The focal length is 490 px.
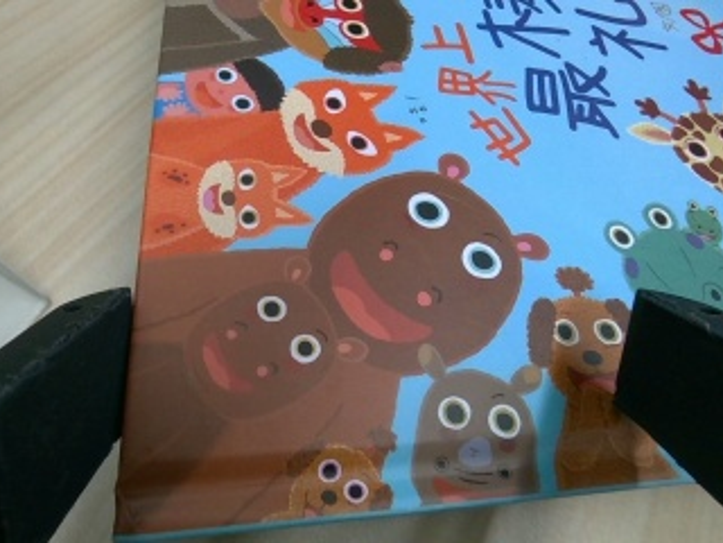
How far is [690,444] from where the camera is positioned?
0.258 ft

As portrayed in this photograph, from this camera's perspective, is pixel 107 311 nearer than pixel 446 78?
Yes

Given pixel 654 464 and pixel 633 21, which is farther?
pixel 633 21

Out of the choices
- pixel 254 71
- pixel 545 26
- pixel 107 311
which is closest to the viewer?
pixel 107 311

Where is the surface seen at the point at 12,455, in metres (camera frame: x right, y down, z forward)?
(-0.037, 0.020, 0.050)

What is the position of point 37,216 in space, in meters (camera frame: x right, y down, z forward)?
(-0.091, -0.016, 0.132)

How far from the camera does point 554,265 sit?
104 mm

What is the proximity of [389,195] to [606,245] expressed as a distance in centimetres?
4.9

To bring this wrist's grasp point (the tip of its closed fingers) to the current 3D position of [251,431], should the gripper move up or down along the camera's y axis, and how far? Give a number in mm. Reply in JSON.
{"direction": "down", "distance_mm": 18}

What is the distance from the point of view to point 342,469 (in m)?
0.078

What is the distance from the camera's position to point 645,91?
147 millimetres

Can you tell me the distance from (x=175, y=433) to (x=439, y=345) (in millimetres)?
48

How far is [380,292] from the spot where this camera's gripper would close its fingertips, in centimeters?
2.2

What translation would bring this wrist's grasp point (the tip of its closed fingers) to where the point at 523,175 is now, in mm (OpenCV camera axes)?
(34, -29, 0)

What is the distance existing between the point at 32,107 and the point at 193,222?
10.1 centimetres

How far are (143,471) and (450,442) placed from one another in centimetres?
4.9

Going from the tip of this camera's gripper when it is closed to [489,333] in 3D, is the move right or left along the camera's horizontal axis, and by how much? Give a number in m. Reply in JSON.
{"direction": "right", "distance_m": 0.021}

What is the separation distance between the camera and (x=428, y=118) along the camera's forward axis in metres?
0.117

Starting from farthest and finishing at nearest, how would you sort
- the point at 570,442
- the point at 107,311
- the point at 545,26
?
the point at 545,26, the point at 570,442, the point at 107,311

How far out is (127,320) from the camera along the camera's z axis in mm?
77

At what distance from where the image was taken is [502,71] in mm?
135

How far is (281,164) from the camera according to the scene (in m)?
0.101

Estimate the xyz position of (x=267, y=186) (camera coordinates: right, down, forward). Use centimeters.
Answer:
(-1.9, -1.7, 9.8)

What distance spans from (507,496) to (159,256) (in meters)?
0.073

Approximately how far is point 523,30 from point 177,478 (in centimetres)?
15.0

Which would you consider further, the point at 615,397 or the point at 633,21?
the point at 633,21

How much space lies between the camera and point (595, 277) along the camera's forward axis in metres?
0.105
